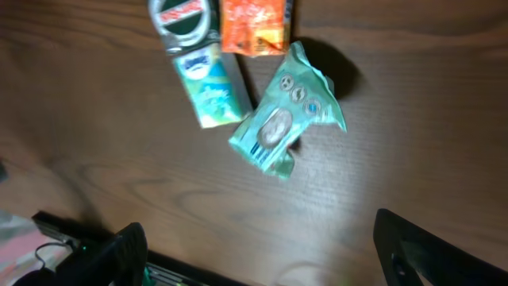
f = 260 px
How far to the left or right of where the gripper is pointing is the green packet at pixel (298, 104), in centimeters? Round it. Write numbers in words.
four centimetres right

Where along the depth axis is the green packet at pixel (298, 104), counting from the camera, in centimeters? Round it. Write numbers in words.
twenty-one centimetres

